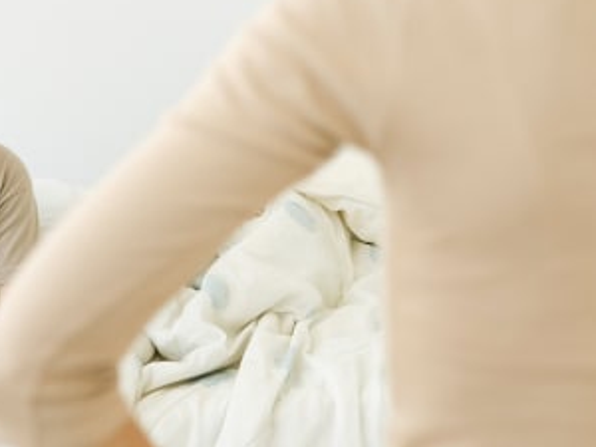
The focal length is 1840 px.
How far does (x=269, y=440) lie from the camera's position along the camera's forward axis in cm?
283

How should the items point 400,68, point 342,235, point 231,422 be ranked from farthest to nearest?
point 342,235 > point 231,422 > point 400,68

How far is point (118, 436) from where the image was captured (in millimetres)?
839

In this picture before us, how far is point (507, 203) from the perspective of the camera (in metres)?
0.76

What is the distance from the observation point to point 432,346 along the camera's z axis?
0.81 metres

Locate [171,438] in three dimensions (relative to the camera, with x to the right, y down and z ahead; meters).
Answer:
(-0.20, 0.33, 2.84)

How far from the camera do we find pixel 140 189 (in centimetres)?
76

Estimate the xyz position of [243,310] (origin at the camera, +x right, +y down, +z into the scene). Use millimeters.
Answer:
(-93, 148, 3124)

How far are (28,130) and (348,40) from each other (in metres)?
2.96

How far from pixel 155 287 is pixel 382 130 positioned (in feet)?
0.39

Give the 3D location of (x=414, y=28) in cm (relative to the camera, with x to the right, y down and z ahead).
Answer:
(5, -8, 74)

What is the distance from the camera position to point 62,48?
11.9 ft

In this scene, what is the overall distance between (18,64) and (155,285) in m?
2.90

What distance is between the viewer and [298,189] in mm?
3402

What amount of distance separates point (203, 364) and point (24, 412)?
219cm

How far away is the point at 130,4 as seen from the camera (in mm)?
3647

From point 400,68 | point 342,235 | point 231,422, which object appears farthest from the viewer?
point 342,235

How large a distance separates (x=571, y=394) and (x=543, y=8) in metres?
0.17

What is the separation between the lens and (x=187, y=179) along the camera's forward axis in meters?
0.75

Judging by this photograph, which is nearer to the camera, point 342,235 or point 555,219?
point 555,219

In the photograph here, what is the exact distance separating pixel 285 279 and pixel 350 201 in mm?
277

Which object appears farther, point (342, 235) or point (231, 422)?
point (342, 235)

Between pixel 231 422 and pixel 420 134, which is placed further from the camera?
pixel 231 422
